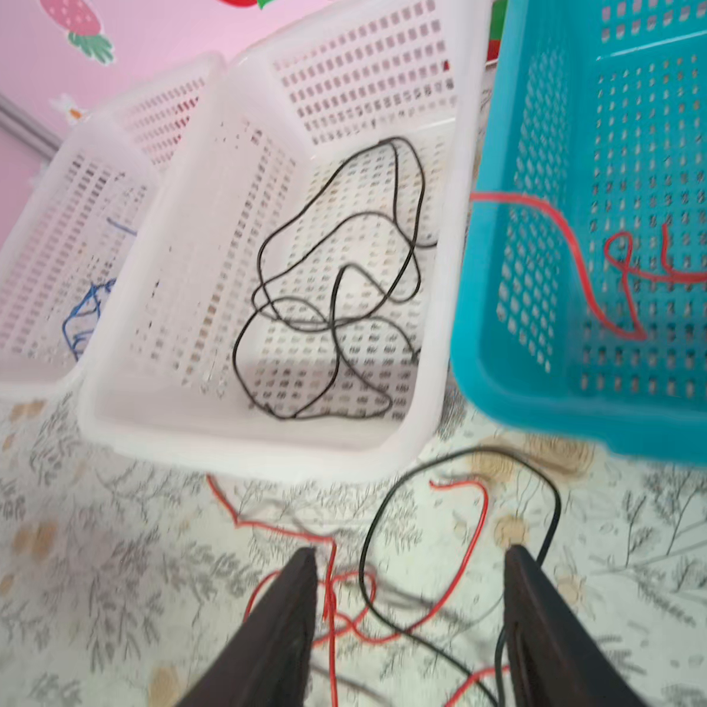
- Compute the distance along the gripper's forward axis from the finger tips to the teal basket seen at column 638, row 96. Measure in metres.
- 0.290 m.
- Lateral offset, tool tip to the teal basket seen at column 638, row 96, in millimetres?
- 172 mm right.
